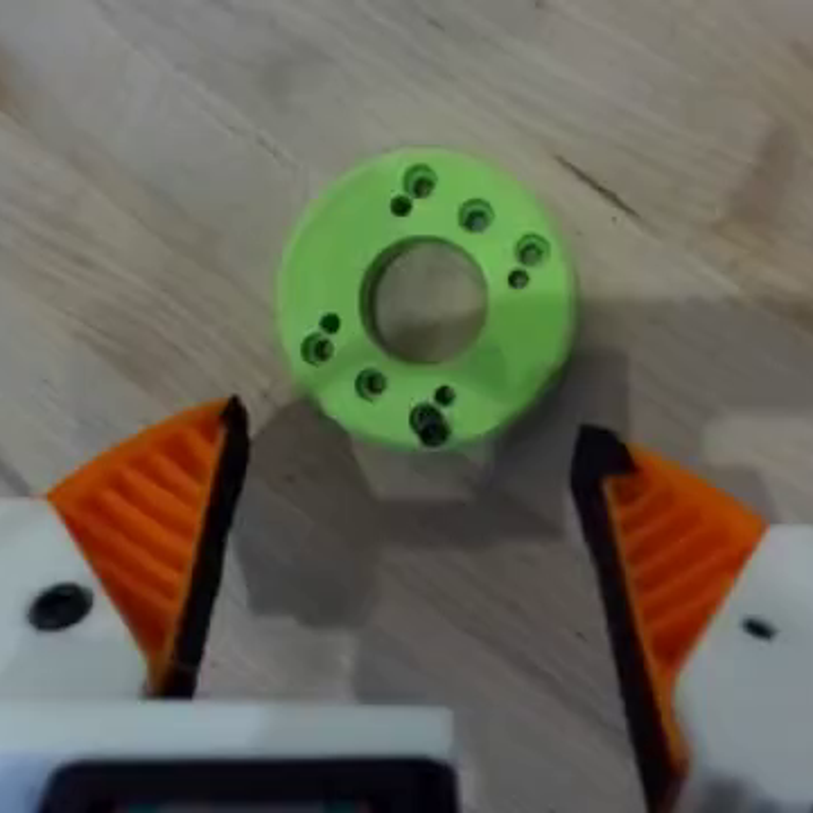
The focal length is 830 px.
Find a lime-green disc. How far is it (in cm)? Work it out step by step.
Location: (423, 195)
Edge pixels: (317, 399), (534, 201)
Size in the image = √((534 − 317)² + (399 − 201)²) = 294 px
True size ≈ 8.5 cm
Distance = focal length × true size ÷ size in the image = 830 × 8.5 ÷ 294 = 24.0 cm
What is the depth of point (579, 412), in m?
0.255
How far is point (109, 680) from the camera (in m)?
0.127
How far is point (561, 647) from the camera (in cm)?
25.8
